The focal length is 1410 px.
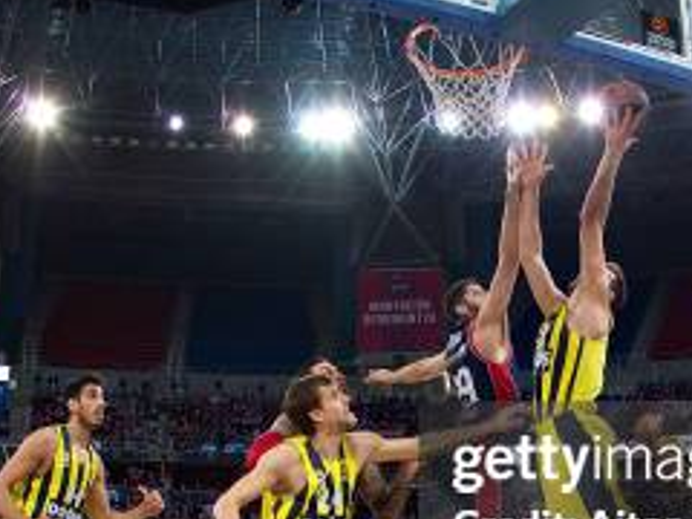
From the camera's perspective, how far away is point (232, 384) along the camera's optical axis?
48.7 metres

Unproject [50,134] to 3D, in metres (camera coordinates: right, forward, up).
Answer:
(-9.53, 45.17, 4.04)

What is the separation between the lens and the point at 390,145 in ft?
141

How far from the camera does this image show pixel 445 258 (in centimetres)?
4549

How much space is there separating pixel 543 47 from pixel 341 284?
119 ft

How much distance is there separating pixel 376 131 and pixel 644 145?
8299 millimetres

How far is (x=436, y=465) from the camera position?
37.7m

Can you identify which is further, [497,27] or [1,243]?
[1,243]

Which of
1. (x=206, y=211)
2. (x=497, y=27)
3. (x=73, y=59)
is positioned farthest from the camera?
(x=206, y=211)

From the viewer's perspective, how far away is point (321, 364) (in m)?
7.24

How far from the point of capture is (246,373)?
48.9 meters

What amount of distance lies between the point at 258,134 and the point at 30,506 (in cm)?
3608

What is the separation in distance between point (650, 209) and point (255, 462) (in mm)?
41345

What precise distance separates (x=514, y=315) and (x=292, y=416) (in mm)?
41842

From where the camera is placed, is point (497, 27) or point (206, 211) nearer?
point (497, 27)

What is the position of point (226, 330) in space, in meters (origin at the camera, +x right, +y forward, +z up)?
(-4.27, 50.06, -2.52)

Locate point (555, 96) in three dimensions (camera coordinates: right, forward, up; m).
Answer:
(5.61, 38.69, 4.38)

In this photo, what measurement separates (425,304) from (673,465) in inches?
1393

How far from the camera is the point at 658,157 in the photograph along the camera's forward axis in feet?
146

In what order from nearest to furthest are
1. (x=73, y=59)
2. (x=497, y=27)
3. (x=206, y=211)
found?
(x=497, y=27), (x=73, y=59), (x=206, y=211)

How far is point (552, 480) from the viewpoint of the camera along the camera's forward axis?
9.27m

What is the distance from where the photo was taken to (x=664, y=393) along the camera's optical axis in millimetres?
44240
